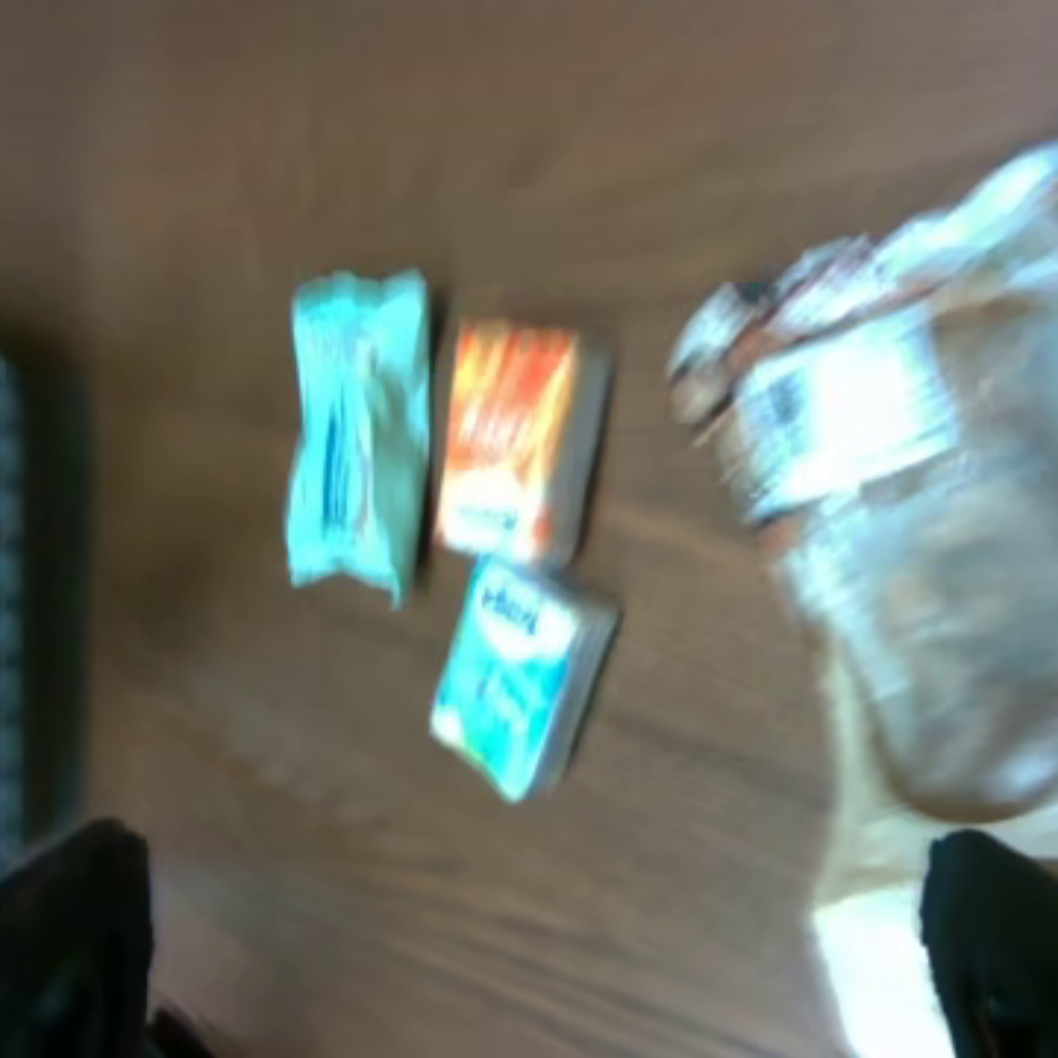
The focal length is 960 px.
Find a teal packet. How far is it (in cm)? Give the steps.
Pixel: (357, 480)
Endpoints: (353, 575), (365, 279)
Size in the image = √((365 - 353)² + (575 - 279)²) = 296 px
Real size ≈ 11.9 cm
Depth = focal length × real size / size in the image = 960 × 11.9 / 296 = 38.6 cm
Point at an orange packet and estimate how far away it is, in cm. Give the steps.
Pixel: (527, 398)
Endpoints: (510, 557), (534, 329)
Size in the image = √((534 - 510)² + (557 - 329)²) = 229 px
Real size ≈ 7.7 cm
Depth = focal length × real size / size in the image = 960 × 7.7 / 229 = 32.3 cm
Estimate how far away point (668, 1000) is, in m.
0.34
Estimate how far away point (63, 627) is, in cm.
58.2
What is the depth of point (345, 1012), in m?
0.46
